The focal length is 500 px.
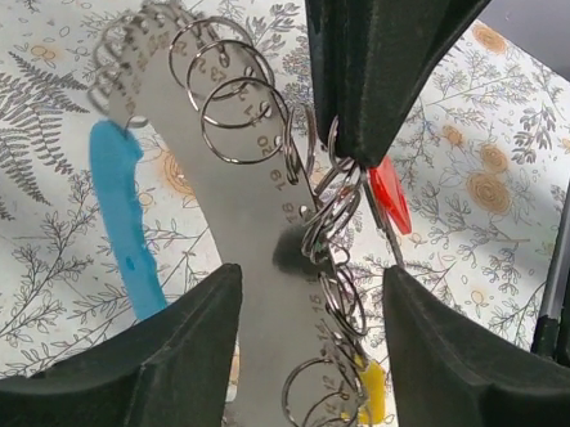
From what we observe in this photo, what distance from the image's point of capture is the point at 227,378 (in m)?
0.13

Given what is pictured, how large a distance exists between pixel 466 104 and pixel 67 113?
31.7cm

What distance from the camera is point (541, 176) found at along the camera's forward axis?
1.340 ft

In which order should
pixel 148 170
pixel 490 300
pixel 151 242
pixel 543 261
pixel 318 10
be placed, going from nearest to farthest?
pixel 318 10, pixel 151 242, pixel 148 170, pixel 490 300, pixel 543 261

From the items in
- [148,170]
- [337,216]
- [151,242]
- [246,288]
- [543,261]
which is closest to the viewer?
[337,216]

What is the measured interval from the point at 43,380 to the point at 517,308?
319 mm

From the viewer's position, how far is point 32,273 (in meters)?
0.24

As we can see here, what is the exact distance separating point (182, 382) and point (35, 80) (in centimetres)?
27.5

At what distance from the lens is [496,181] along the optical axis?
0.39 metres

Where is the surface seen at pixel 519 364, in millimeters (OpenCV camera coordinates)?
(36, 24, 75)

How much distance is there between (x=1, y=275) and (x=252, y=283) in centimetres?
15.7

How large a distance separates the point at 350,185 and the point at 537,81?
0.47 m

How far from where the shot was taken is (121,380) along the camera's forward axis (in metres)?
0.07

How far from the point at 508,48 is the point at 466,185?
230 millimetres

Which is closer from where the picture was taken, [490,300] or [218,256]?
[218,256]

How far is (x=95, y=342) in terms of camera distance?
236mm

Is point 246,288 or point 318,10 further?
point 246,288

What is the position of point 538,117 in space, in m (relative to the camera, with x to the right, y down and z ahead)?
(0.241, -0.091, 0.458)

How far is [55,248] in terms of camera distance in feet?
0.83

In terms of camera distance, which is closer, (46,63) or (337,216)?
(337,216)

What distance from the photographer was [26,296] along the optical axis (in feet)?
0.78

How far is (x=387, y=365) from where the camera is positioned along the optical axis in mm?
273

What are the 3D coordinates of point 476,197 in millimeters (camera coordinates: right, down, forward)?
(145, -12, 369)
